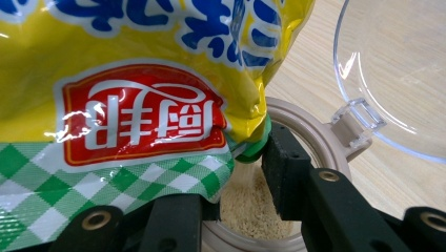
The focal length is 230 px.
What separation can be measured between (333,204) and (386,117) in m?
0.06

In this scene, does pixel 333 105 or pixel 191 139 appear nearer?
pixel 191 139

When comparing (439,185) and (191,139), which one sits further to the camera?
(439,185)

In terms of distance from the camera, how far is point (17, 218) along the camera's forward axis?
0.175ft

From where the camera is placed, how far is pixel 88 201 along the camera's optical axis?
6.0 cm

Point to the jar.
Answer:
[256,203]

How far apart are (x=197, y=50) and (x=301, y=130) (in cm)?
7.6

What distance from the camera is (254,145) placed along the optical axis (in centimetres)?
8.5

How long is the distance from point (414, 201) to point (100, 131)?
242 mm

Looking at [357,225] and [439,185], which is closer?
[357,225]

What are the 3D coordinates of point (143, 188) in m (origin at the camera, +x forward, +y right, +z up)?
(0.065, -0.022, -0.018)

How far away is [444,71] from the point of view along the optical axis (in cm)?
26.5

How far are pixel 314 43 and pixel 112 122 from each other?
0.29 metres

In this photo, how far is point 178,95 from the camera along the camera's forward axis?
0.218 feet

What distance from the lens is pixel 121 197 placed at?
6.3 cm

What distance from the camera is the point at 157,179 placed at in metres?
0.07

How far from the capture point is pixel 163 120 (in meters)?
0.07

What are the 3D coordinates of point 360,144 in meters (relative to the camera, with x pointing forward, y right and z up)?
(0.110, 0.066, -0.009)
